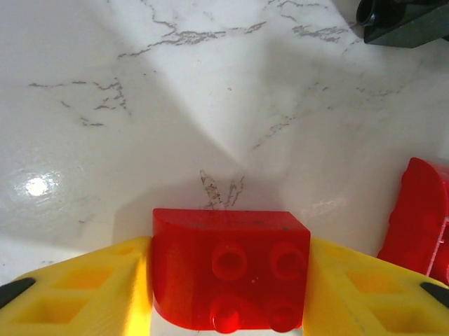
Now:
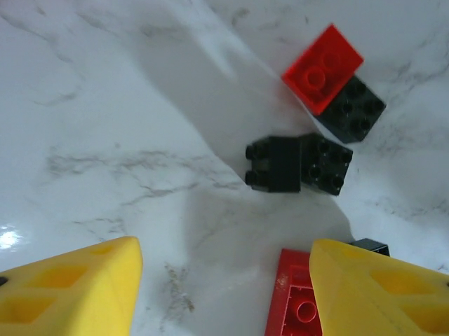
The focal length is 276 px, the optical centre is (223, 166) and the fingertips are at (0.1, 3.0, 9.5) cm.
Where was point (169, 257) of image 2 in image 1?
[209, 161]
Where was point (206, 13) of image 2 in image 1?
out of view
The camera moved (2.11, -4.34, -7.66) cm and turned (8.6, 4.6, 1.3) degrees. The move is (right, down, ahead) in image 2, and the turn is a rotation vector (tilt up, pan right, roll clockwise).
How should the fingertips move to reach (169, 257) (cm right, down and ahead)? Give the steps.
Same point in image 1: (209, 161)
Lens distortion: small
With the camera's turn undone = (209, 161) rotated by (-8.6, -4.6, -1.3) degrees = (187, 203)
Shift in y = 203 - 257 = -54 px
Pixels from centre = 203 - 166 = 37 px
Depth = (focal length · move down - pixels from centre · move ahead) / shift = (276 · (-4.34) - 37 · (-7.66)) / (-54) = (-1197.84 - (-283.42)) / (-54) = -914.42 / (-54) = 16.9 cm
Right of the camera = (x - centre x) · depth / focal length = (169 - 223) · 16.9 / 276 = -3.3 cm
Down from the camera = (y - centre y) · depth / focal length = (257 - 166) · 16.9 / 276 = 5.6 cm
From the fingertips = (right, down, depth) - fingertips = (-3.3, 5.6, 16.9) - (0.1, 3.0, 9.5) = (-3.4, 2.6, 7.4) cm
Between the fingers? no
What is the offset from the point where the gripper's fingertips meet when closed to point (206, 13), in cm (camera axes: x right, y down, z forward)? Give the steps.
Same point in image 1: out of view, so can't triangulate
Estimated depth ≈ 17.4 cm
Right of the camera ≈ -1.1 cm
Down from the camera ≈ -9.8 cm
From the fingertips = (right, down, depth) - fingertips = (-1.1, -9.8, 17.4) - (0.1, 3.0, 9.5) = (-1.2, -12.8, 7.9) cm
Between the fingers? no
